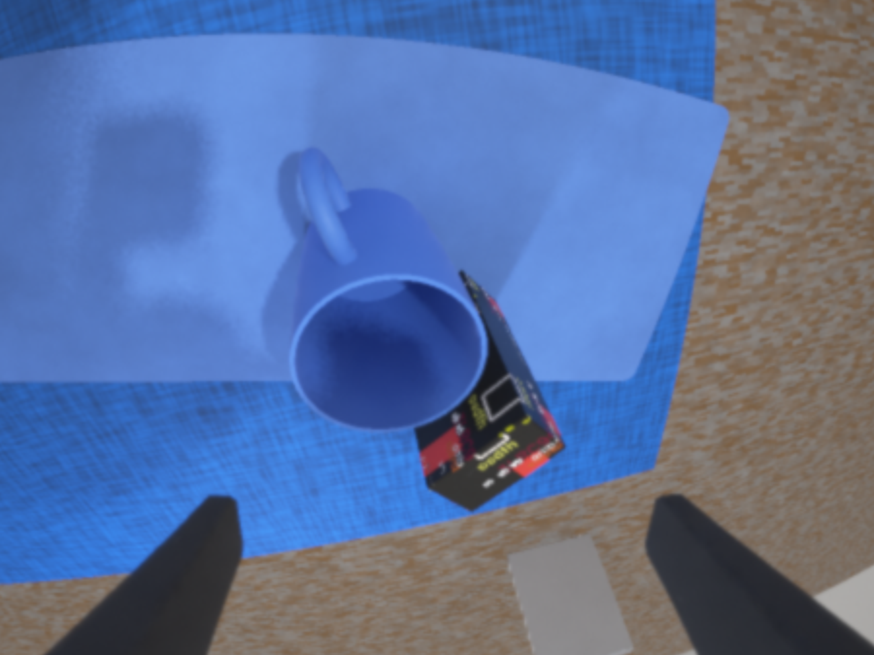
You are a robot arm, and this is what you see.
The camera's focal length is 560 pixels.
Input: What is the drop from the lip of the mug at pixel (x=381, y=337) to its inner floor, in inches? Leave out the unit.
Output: 4
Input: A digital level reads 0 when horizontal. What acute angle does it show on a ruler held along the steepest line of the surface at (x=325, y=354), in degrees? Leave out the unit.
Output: 88
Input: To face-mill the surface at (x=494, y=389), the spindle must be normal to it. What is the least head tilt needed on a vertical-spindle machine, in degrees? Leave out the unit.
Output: 90
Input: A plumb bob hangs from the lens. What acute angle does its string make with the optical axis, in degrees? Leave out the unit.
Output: 37
